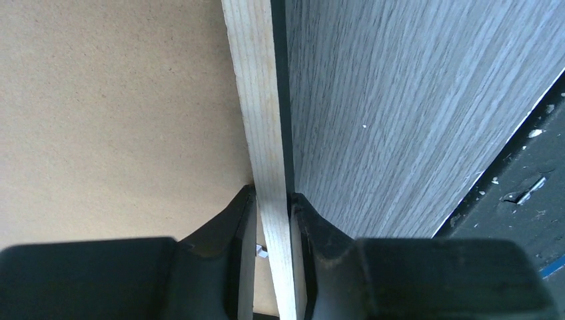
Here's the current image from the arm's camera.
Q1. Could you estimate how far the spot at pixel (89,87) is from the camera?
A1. Roughly 126 mm.

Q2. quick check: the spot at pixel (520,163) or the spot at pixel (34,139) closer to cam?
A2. The spot at pixel (520,163).

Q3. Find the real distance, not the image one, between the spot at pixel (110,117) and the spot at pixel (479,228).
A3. Approximately 197 mm.

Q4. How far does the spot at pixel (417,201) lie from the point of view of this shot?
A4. Around 150 mm.

